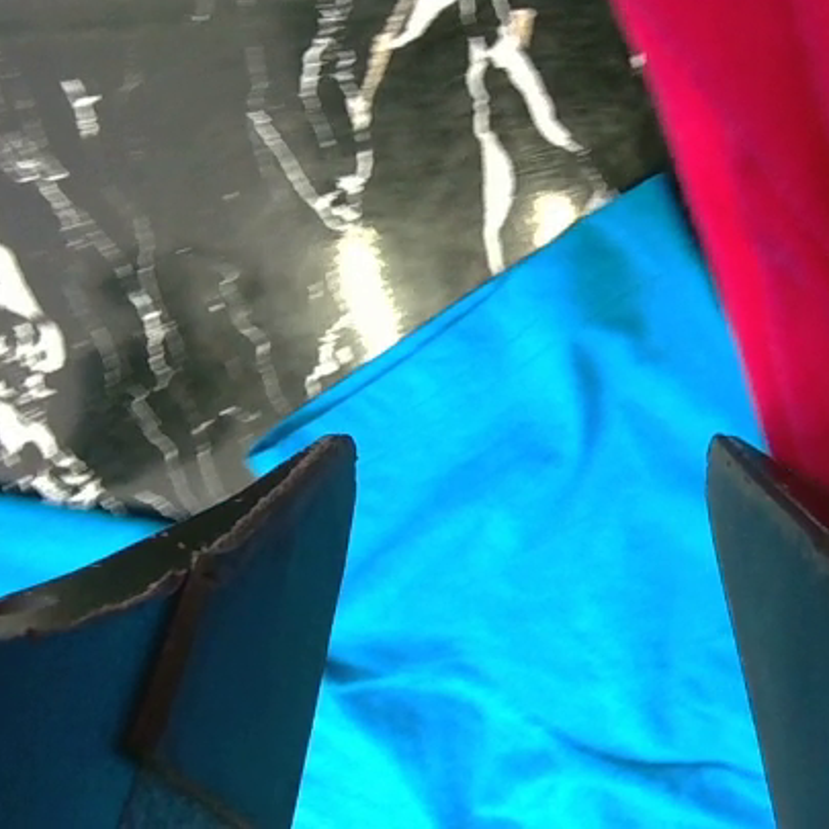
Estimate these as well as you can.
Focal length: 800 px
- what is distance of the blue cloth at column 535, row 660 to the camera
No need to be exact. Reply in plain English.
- Roughly 0.24 meters.
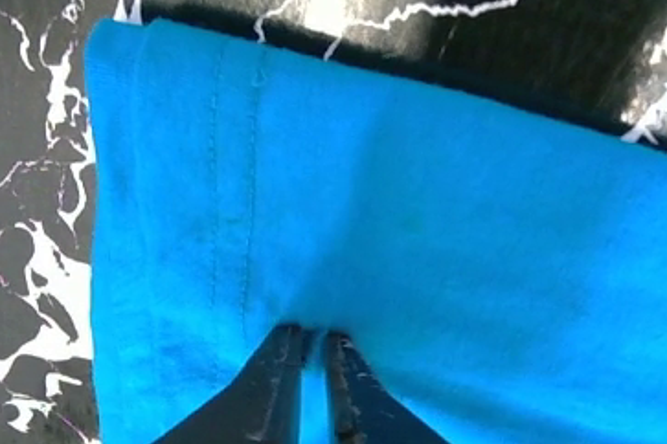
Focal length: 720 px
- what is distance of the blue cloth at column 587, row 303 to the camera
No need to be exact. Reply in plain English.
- Roughly 0.13 meters.
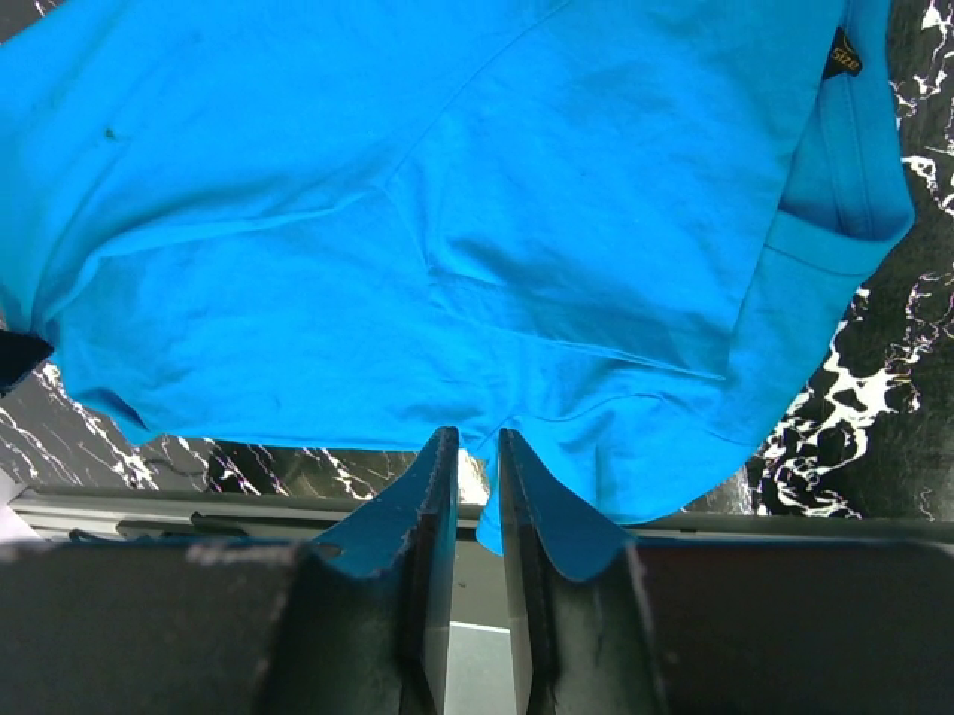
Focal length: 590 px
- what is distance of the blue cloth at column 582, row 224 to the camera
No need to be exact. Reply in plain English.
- Roughly 0.27 meters.
